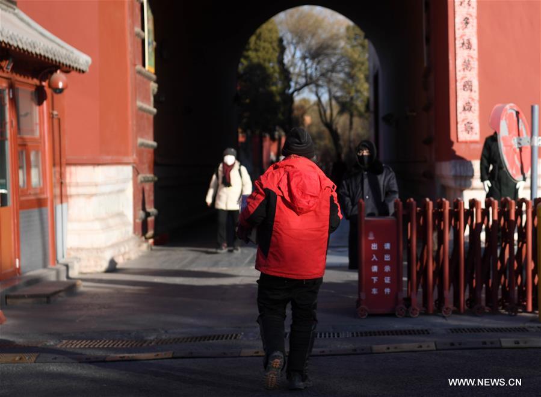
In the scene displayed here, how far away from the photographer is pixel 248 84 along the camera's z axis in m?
43.6

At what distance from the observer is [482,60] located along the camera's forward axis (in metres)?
13.3

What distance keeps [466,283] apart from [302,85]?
158ft

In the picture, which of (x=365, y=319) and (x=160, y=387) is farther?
(x=365, y=319)

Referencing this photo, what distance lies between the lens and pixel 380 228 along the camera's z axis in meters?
7.75

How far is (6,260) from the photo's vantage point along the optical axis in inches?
372

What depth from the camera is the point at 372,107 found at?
114 feet

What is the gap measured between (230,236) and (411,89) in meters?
6.57

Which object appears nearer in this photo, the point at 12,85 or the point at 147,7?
the point at 12,85

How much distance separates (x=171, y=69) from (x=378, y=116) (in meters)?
15.0

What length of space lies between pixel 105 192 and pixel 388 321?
573 cm

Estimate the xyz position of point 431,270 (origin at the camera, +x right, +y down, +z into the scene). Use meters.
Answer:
(1.44, 0.64, 7.70)

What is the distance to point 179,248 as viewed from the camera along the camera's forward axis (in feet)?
48.4

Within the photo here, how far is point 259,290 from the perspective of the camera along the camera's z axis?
5.57m

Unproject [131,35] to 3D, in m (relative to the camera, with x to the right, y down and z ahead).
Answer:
(-2.11, -2.47, 13.03)

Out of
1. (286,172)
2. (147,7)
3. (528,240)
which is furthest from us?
(147,7)

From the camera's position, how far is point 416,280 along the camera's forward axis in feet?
25.5

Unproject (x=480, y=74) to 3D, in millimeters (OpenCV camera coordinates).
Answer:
(3233, -1903, 13234)

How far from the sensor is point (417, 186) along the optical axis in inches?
770

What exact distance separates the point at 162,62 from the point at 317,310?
964 cm

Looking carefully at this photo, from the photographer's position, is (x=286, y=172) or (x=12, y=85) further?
(x=12, y=85)

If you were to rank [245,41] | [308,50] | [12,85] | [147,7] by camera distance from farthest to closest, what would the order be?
[308,50]
[245,41]
[147,7]
[12,85]

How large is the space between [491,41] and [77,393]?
973 cm
